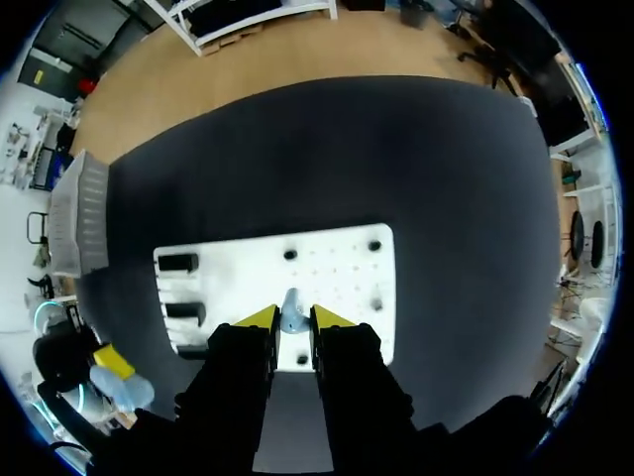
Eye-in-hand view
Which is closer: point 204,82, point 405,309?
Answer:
point 405,309
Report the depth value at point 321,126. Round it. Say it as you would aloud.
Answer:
eight inches
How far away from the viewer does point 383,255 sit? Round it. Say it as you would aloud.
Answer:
eight inches
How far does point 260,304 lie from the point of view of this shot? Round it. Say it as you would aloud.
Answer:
eight inches
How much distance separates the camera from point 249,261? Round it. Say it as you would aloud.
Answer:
eight inches
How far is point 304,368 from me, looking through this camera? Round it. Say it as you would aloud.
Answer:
eight inches
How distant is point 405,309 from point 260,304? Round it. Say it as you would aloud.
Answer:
six inches
